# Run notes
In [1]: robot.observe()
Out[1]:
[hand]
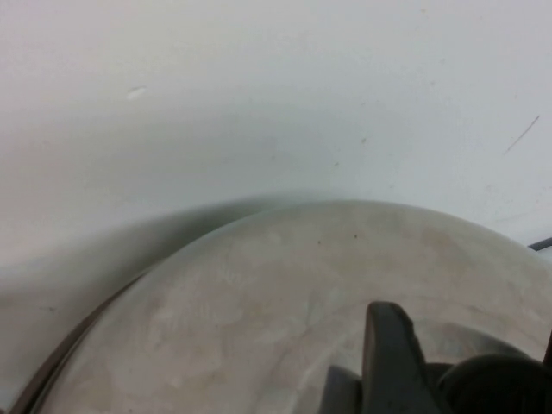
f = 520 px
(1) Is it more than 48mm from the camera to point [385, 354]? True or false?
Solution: True.
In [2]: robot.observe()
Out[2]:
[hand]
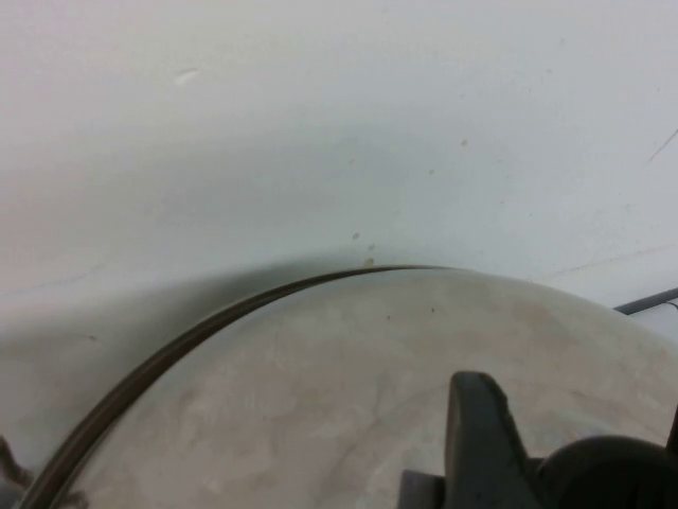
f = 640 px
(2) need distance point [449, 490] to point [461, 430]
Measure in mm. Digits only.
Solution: 14
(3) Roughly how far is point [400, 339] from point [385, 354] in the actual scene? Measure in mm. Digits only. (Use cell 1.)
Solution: 7
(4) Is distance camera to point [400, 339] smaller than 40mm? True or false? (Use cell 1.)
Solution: False.
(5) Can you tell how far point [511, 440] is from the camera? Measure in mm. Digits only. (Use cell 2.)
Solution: 88
